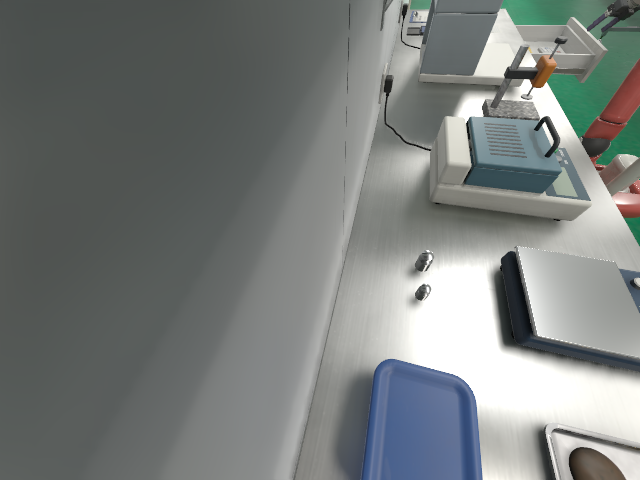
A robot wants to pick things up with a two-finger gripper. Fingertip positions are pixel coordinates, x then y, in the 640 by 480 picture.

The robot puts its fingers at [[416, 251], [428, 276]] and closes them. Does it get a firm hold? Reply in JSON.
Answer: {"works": true}

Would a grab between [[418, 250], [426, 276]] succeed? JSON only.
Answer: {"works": true}

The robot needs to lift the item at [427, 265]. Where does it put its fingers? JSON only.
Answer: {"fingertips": [[413, 257], [434, 268]]}

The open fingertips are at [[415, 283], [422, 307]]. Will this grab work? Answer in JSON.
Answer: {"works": true}

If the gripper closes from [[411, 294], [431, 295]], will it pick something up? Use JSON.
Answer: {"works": true}

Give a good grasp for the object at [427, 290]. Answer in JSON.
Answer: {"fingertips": [[411, 295], [432, 294]]}

